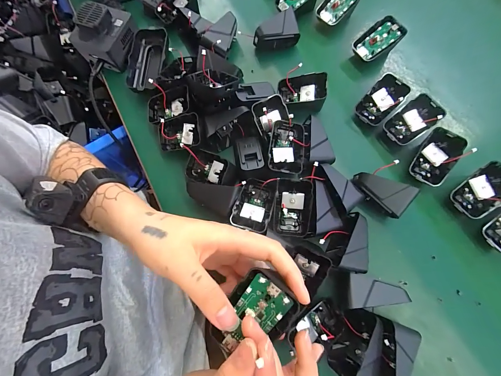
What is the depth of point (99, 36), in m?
0.36
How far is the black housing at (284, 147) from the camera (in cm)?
32.4
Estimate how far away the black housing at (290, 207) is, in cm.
30.5
